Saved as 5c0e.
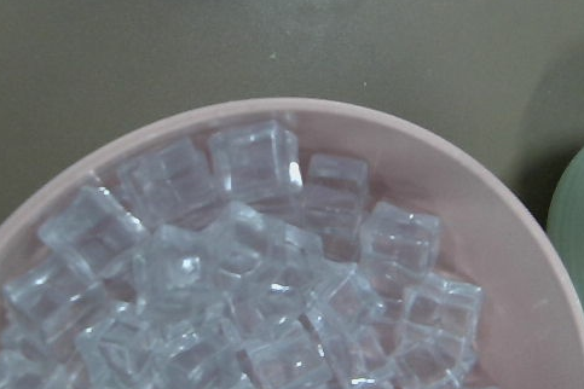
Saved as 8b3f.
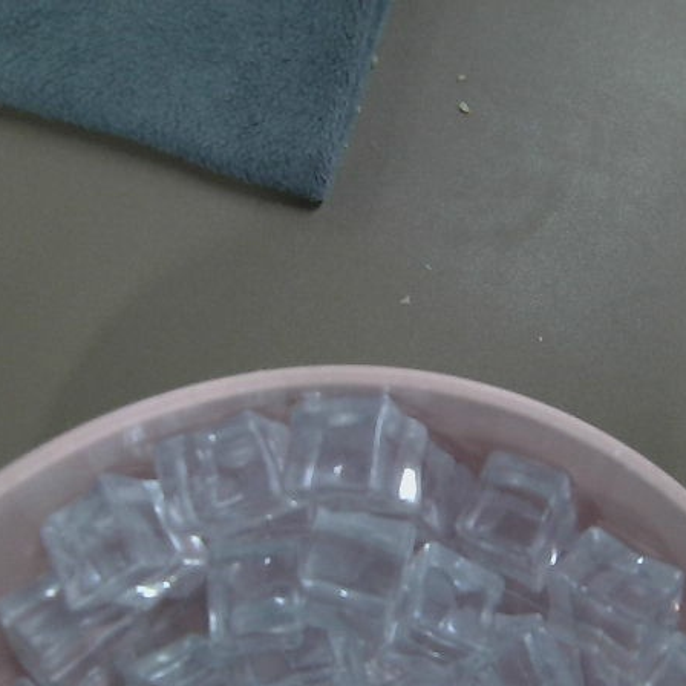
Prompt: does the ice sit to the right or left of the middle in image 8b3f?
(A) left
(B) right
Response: A

